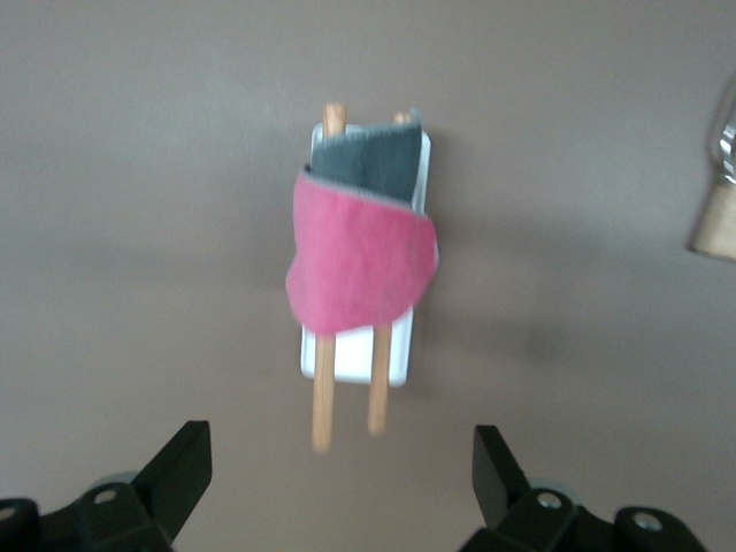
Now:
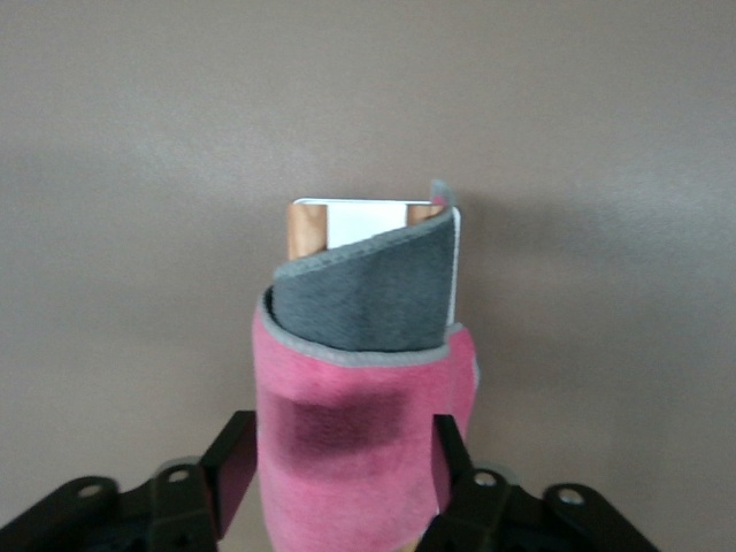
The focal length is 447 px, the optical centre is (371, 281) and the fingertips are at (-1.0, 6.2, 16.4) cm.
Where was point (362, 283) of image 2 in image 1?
[364, 154]
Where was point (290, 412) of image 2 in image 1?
[318, 226]
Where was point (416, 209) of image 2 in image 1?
[397, 115]
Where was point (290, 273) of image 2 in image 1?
[323, 146]
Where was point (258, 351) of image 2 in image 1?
[296, 197]
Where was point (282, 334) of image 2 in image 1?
[317, 177]
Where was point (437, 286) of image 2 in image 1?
[407, 167]
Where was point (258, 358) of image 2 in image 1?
[296, 202]
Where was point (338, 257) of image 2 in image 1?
[351, 138]
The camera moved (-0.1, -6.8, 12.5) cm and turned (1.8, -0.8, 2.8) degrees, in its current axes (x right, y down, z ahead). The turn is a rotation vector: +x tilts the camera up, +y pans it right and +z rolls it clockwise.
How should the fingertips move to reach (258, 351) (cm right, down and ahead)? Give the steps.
Match in image 1: (296, 197)
Lens distortion: small
Corrected for the turn = (296, 197) rotated by (-1.8, 0.8, -2.8) degrees = (299, 215)
Parallax in y = 215 - 351 = -136 px
Pixels from centre = 215 - 281 = -66 px
Depth = (focal length * move down - pixels from centre * move ahead) / parallax = (447 * (-6.8) - (-66) * 12.5) / (-136) = (-3039.6 - (-825)) / (-136) = -2214.6 / (-136) = 16.3 cm
Right of the camera = (x - centre x) * depth / focal length = (258 - 371) * 16.3 / 447 = -4.1 cm
Down from the camera = (y - centre y) * depth / focal length = (351 - 281) * 16.3 / 447 = 2.6 cm
Offset = (right, down, depth) - fingertips = (-4.1, 2.6, 16.3) - (-1.0, 6.2, 16.4) = (-3.1, -3.6, -0.1) cm
Between the fingers? no
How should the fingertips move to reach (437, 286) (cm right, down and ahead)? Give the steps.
Match in image 1: (407, 167)
Lens distortion: small
Corrected for the turn = (407, 167) rotated by (-1.8, 0.8, -2.8) degrees = (408, 180)
Parallax in y = 180 - 286 = -106 px
Pixels from centre = 180 - 281 = -101 px
Depth = (focal length * move down - pixels from centre * move ahead) / parallax = (447 * (-6.8) - (-101) * 12.5) / (-106) = (-3039.6 - (-1262.5)) / (-106) = -1777.1 / (-106) = 16.8 cm
Right of the camera = (x - centre x) * depth / focal length = (437 - 371) * 16.8 / 447 = 2.5 cm
Down from the camera = (y - centre y) * depth / focal length = (286 - 281) * 16.8 / 447 = 0.2 cm
Offset = (right, down, depth) - fingertips = (2.5, 0.2, 16.8) - (-1.0, 6.2, 16.4) = (3.5, -6.0, 0.4) cm
Between the fingers? no
